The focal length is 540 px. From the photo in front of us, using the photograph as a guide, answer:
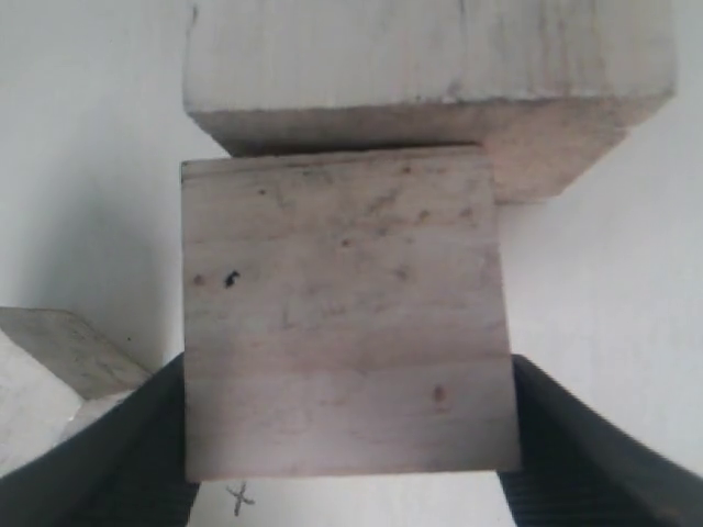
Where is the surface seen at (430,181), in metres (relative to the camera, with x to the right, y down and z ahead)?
(0.015, -0.012, 0.101)

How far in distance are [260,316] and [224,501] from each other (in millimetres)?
89

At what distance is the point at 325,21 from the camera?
86 mm

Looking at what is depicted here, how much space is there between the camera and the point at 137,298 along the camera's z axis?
0.172 m

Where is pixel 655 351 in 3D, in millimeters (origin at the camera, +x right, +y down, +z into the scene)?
(83, 30, 149)

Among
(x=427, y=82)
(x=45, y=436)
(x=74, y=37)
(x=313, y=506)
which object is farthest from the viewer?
(x=74, y=37)

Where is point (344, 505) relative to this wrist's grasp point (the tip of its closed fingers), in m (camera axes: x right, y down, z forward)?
(-0.001, 0.043, 0.035)

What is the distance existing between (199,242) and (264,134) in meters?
0.023

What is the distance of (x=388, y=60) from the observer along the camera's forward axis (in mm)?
84

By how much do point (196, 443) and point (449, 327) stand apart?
49 millimetres

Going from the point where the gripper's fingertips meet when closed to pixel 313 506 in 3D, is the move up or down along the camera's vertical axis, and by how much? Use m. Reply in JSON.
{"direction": "down", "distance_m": 0.043}

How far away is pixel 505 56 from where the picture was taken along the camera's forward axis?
8.1 centimetres

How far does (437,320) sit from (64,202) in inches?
5.49

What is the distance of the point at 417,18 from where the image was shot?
3.29 inches

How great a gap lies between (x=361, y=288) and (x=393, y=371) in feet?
0.053

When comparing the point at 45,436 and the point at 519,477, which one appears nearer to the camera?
the point at 519,477

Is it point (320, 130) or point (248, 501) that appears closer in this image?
point (320, 130)

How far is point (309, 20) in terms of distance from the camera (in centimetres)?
8.6

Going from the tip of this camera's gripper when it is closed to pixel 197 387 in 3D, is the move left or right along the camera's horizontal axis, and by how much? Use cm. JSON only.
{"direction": "left", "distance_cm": 2.7}

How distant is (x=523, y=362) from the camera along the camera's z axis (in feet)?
0.364

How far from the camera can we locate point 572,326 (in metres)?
0.153

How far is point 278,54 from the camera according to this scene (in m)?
0.086

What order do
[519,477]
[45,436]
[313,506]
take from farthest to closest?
1. [313,506]
2. [45,436]
3. [519,477]

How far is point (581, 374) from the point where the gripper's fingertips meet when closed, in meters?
0.072

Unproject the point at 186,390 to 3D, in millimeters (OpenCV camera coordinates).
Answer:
(-29, 26, 97)

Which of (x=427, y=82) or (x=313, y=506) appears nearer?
(x=427, y=82)

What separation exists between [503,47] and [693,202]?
0.103m
